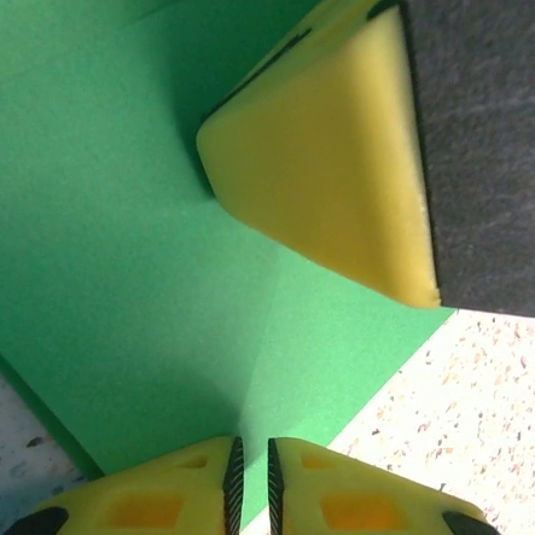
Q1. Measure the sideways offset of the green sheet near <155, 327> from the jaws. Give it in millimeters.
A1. Left: 17mm.

